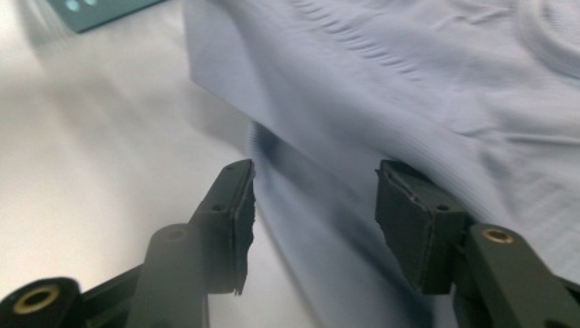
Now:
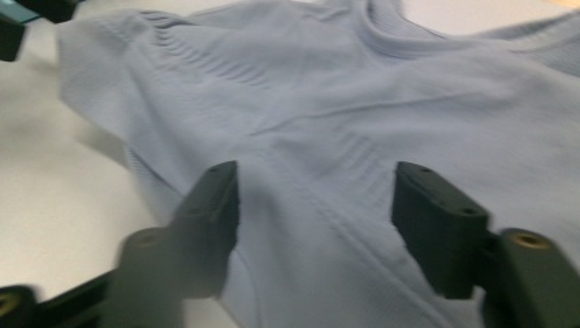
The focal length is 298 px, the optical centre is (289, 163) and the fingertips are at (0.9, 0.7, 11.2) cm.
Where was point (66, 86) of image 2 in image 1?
[196, 65]
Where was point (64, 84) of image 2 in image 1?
[195, 62]
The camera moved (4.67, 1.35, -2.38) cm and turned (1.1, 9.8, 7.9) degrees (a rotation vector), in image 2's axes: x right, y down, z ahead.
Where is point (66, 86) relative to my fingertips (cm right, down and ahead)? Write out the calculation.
Same point in image 1: (196, 65)
Lens distortion: small
With the camera's turn undone = (196, 65) rotated by (-1.1, -9.8, -7.9) degrees = (124, 82)
Shift in x = 124 - 66 = 58 px
Pixels from centre = 124 - 289 = -165 px
Depth = (focal length × move right - pixels from centre × move ahead) / shift = (298 × 4.67 - (-165) × (-2.38)) / 58 = (1391.66 - 392.7) / 58 = 998.96 / 58 = 17.2 cm
Right of the camera = (x - centre x) × depth / focal length = (66 - 289) × 17.2 / 298 = -12.9 cm
Down from the camera = (y - centre y) × depth / focal length = (86 - 163) × 17.2 / 298 = -4.4 cm
From the fingertips = (right, down, depth) - fingertips = (-12.9, -4.4, 17.2) - (0.9, 0.7, 11.2) = (-13.8, -5.1, 6.0) cm
Between the fingers? no
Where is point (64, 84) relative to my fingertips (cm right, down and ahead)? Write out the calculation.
Same point in image 1: (195, 62)
Lens distortion: small
With the camera's turn undone = (195, 62) rotated by (-1.1, -9.8, -7.9) degrees = (122, 79)
Shift in x = 122 - 64 = 58 px
Pixels from centre = 122 - 289 = -167 px
Depth = (focal length × move right - pixels from centre × move ahead) / shift = (298 × 4.67 - (-167) × (-2.38)) / 58 = (1391.66 - 397.46) / 58 = 994.2 / 58 = 17.1 cm
Right of the camera = (x - centre x) × depth / focal length = (64 - 289) × 17.1 / 298 = -12.9 cm
Down from the camera = (y - centre y) × depth / focal length = (84 - 163) × 17.1 / 298 = -4.5 cm
From the fingertips = (right, down, depth) - fingertips = (-12.9, -4.5, 17.1) - (0.9, 0.7, 11.2) = (-13.8, -5.2, 5.9) cm
Between the fingers? no
